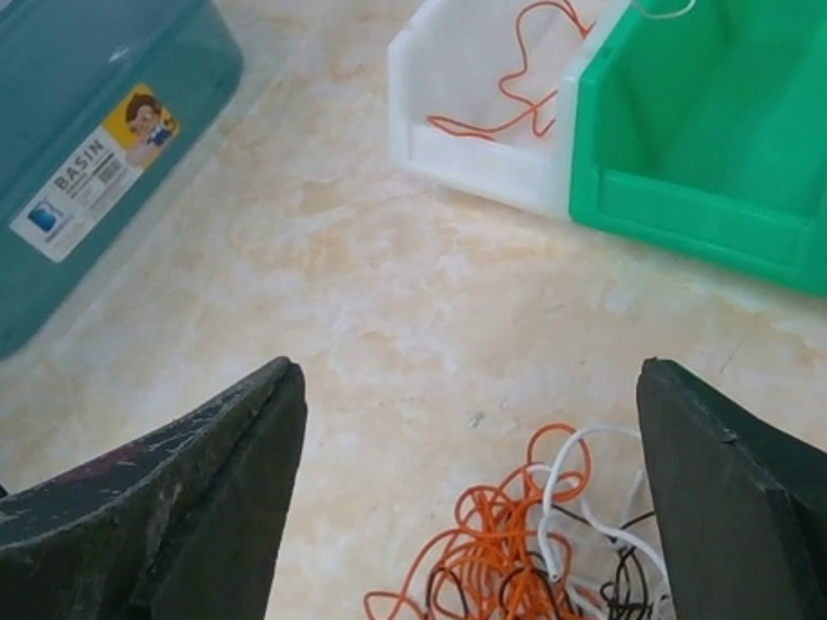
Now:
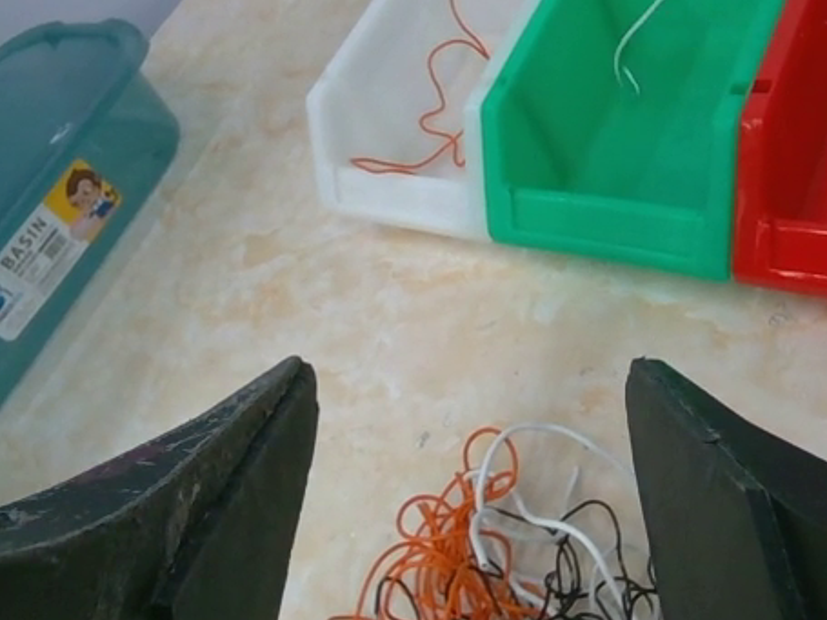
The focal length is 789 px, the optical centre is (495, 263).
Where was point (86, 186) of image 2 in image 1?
[146, 112]
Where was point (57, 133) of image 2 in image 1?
[116, 52]
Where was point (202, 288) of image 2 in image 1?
[256, 230]
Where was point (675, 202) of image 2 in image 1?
[770, 203]
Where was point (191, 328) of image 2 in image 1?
[242, 271]
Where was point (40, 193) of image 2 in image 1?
[100, 115]
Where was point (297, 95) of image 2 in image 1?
[370, 41]
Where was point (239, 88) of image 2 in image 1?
[308, 25]
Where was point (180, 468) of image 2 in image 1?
on the gripper
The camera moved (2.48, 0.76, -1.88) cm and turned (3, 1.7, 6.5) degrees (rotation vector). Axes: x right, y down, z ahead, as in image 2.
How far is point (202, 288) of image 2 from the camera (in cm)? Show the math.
Same point in image 1: (256, 230)
Lens distortion: small
Corrected for the turn = (256, 230) rotated by (-3, -1.7, -6.5) degrees = (230, 300)
Shift in x = 230 - 202 = 28 px
Pixels from centre = 230 - 495 = -265 px
Depth = (focal length × move right - pixels from centre × move ahead) / shift = (789 × 2.48 - (-265) × (-1.88)) / 28 = (1956.72 - 498.2) / 28 = 1458.52 / 28 = 52.1 cm
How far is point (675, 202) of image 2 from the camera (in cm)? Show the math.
Same point in image 1: (770, 203)
Lens distortion: small
Corrected for the turn = (770, 203) rotated by (-3, -1.7, -6.5) degrees = (737, 216)
Shift in x = 737 - 675 = 62 px
Pixels from centre = 737 - 495 = 242 px
Depth = (focal length × move right - pixels from centre × move ahead) / shift = (789 × 2.48 - 242 × (-1.88)) / 62 = (1956.72 - (-454.96)) / 62 = 2411.68 / 62 = 38.9 cm
